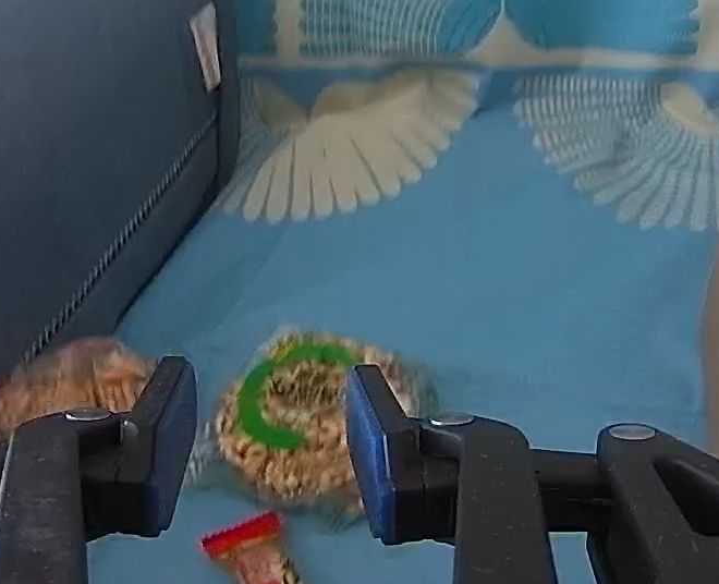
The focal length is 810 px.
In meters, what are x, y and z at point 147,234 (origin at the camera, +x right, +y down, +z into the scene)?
(-0.123, -0.032, 0.463)

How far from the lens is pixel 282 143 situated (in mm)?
526

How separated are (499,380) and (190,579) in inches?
6.18

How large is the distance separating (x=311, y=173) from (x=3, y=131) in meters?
0.206

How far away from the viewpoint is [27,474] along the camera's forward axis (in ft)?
0.262

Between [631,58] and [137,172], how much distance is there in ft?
1.048

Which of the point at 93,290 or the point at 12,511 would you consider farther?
the point at 93,290

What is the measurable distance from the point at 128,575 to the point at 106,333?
0.160m

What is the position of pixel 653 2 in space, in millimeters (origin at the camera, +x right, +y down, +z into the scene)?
(192, -178, 474)

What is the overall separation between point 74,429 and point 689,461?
0.237 feet

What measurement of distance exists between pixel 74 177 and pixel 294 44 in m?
0.215

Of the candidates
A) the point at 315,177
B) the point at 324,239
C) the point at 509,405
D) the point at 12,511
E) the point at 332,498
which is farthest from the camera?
the point at 315,177

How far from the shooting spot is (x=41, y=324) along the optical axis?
37.0 centimetres

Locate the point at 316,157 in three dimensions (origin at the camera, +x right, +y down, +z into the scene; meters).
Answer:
(-0.027, -0.085, 0.511)

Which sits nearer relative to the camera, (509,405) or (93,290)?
(509,405)

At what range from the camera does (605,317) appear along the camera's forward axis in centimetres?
37.6

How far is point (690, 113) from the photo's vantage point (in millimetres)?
491

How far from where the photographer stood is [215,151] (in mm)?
542

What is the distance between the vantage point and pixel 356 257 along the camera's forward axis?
0.442m

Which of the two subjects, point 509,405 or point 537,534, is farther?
point 509,405

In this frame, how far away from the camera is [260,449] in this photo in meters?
0.318

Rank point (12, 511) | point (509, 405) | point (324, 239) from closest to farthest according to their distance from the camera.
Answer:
point (12, 511), point (509, 405), point (324, 239)

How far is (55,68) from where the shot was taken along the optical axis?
390 millimetres
